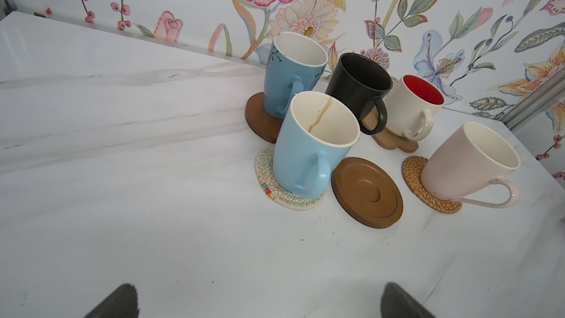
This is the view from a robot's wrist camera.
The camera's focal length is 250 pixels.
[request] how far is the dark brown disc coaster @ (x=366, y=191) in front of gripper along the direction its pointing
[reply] 24.9 cm
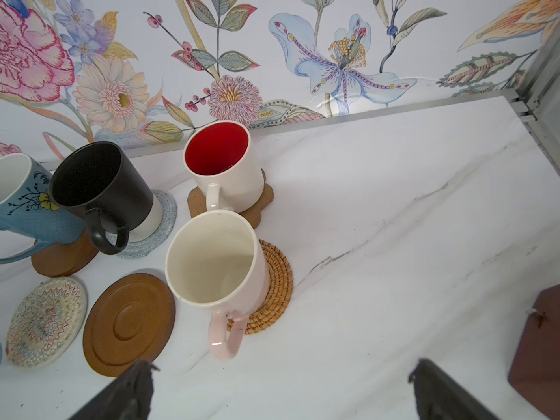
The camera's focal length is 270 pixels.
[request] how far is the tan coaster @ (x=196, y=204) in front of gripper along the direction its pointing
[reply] 29.2 cm
